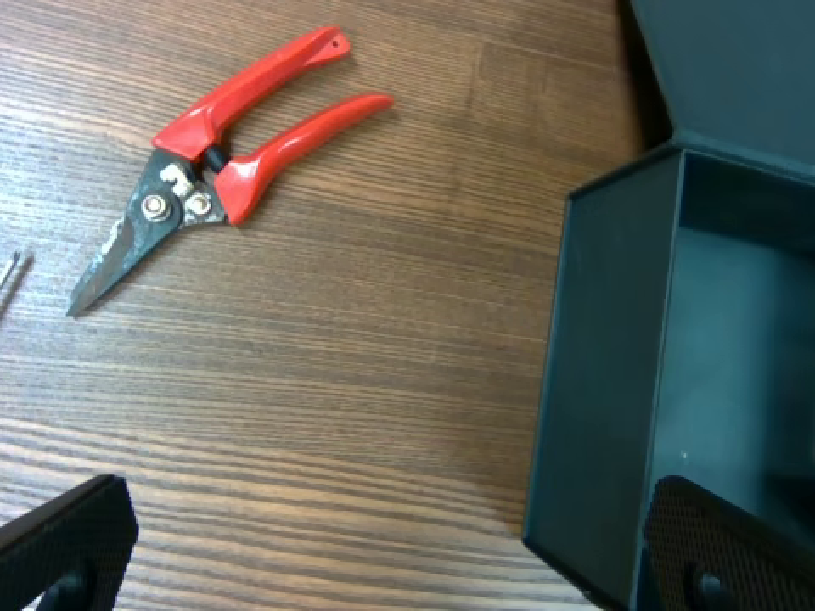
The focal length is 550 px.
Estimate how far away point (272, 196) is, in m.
0.257
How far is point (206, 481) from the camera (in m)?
0.244
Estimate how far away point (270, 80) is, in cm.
24.6
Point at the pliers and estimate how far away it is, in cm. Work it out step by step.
Location: (199, 187)
Edges: (167, 125), (243, 221)
Size in pixels = √((243 − 167)² + (221 − 125)²) = 122 px
Actual size ≈ 5.1 cm
Depth = focal length × actual size / size in pixels = 550 × 5.1 / 122 = 23.0 cm
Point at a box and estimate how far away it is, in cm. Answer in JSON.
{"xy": [724, 236], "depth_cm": 30.3}
